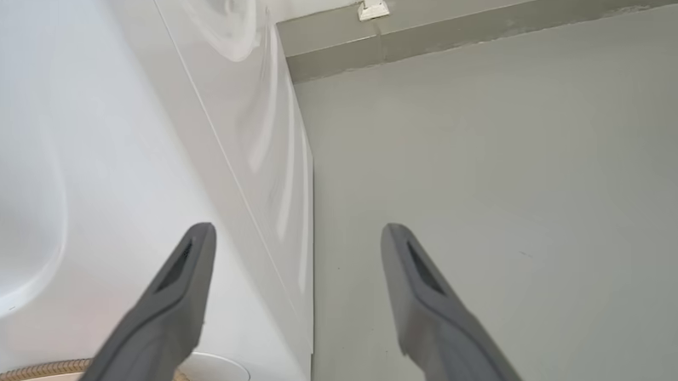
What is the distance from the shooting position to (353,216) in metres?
0.715

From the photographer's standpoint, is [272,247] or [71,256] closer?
[71,256]

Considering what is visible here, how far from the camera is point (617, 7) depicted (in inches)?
41.04

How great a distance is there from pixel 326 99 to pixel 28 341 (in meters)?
0.809

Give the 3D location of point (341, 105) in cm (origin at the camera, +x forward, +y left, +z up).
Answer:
(99.8, -0.2, 19.9)

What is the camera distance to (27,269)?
1.090ft

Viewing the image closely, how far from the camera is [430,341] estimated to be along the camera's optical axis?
0.258 feet

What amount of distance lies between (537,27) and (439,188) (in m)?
0.601

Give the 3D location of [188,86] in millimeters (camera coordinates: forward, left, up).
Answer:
(268, 100, 69)

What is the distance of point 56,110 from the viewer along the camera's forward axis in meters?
0.220

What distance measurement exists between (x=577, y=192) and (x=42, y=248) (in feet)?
2.293

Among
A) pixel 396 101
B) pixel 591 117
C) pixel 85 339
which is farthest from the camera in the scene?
pixel 396 101

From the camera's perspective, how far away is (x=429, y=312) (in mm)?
81

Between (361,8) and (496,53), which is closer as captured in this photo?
(496,53)

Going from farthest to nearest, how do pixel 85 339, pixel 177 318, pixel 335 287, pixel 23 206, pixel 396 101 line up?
pixel 396 101 > pixel 335 287 > pixel 85 339 > pixel 23 206 > pixel 177 318

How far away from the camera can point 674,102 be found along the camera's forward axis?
2.574ft

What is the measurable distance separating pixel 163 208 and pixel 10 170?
116mm

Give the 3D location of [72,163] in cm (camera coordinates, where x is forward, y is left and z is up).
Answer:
(24.4, 16.8, 1.7)

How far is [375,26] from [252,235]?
916 millimetres

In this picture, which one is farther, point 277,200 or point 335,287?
point 335,287

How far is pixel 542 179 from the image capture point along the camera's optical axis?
703mm

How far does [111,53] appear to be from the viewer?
0.659ft

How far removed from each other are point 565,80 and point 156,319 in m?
0.987
